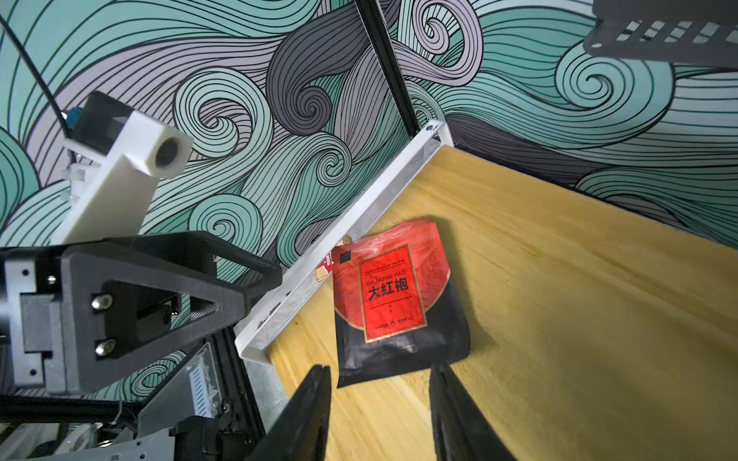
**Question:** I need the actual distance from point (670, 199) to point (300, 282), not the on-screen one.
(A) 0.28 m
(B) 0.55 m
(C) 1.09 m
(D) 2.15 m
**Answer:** B

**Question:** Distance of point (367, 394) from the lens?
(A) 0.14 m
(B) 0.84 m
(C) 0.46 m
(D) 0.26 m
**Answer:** A

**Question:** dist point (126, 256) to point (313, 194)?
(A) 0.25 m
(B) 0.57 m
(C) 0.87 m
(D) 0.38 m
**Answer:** B

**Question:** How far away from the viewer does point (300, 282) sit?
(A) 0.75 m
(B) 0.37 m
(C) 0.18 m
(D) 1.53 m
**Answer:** C

